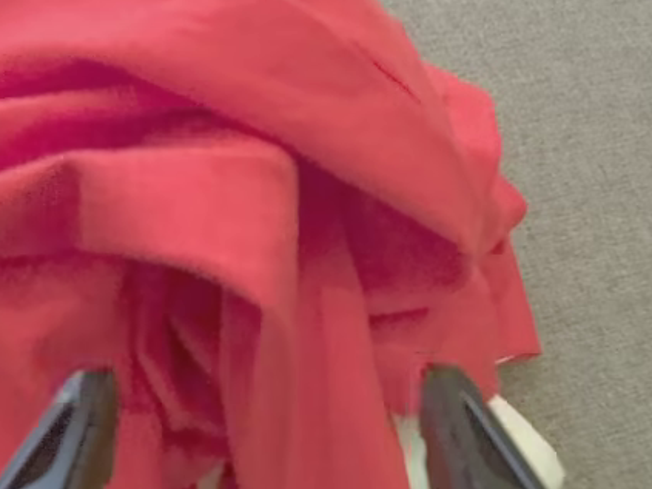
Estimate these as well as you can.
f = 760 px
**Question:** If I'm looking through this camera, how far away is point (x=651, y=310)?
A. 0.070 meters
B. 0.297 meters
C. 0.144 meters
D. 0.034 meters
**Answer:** B

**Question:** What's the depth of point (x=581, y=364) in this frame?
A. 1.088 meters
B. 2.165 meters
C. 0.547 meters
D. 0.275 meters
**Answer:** D

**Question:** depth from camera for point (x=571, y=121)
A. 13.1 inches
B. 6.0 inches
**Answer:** A

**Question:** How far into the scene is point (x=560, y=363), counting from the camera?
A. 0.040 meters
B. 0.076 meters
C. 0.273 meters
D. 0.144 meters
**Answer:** C

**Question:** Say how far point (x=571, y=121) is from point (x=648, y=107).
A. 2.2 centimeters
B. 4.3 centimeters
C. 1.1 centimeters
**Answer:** B

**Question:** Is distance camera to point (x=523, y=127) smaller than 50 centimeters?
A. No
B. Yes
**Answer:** B

